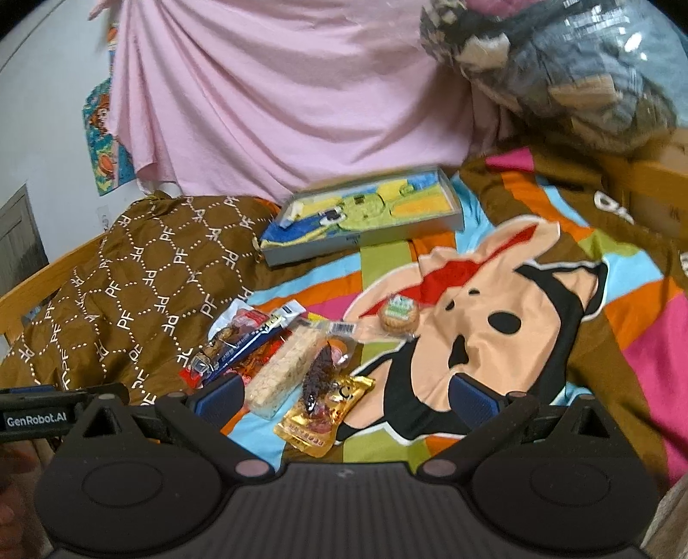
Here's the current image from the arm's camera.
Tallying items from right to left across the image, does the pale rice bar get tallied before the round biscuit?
no
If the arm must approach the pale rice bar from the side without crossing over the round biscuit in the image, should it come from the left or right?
left
